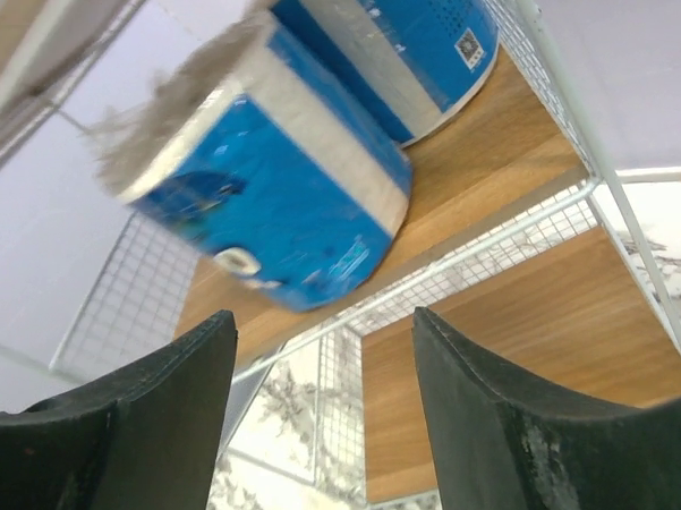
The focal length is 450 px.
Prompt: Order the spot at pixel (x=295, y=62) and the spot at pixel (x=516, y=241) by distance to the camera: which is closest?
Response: spot at pixel (x=295, y=62)

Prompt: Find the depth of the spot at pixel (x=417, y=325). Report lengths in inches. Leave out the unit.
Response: 5.4

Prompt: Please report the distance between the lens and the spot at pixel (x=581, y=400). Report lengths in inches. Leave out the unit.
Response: 2.8

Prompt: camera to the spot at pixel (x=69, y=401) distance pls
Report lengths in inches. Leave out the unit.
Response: 3.0

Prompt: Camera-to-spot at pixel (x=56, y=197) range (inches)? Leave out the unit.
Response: 21.2

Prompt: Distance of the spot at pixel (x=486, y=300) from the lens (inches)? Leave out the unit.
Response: 18.0

